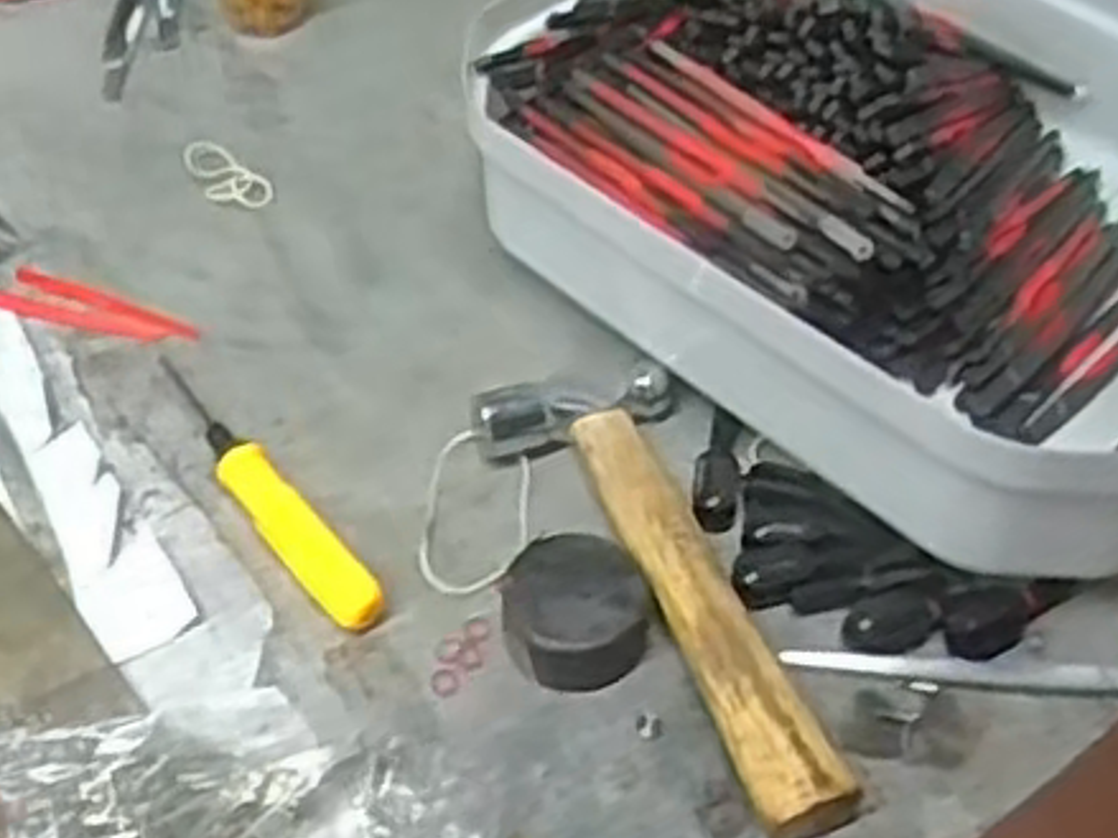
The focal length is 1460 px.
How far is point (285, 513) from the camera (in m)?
0.425
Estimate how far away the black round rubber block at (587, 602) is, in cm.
39.5
